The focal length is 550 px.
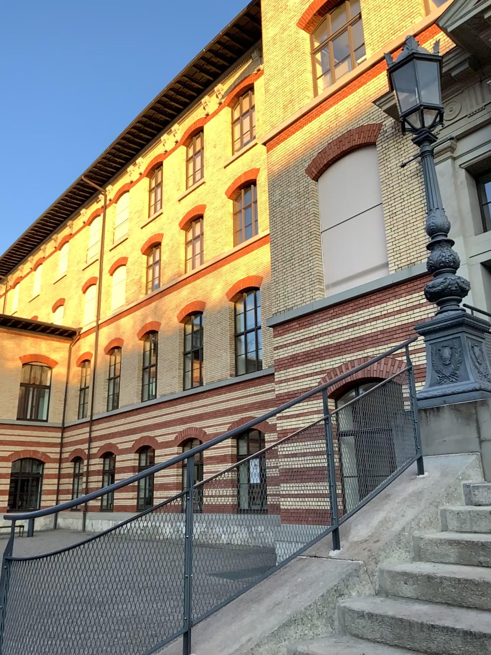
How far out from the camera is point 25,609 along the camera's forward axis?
8.79ft

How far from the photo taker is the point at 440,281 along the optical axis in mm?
4898

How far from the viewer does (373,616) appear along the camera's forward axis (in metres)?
2.62

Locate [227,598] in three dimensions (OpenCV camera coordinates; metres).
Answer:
(-0.09, 1.50, 2.93)

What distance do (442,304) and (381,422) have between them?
1.62 m

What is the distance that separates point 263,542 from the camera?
9.75 feet

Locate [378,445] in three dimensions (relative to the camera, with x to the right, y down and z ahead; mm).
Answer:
(900, 837, 3662)

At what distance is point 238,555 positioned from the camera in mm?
2889

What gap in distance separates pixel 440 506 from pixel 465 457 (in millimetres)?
668

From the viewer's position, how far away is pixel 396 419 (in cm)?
391

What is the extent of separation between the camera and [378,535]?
326cm

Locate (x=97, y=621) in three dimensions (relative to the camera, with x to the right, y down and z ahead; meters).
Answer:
(-0.71, 1.44, 2.61)

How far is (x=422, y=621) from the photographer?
247 centimetres

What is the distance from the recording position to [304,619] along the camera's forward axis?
274 centimetres
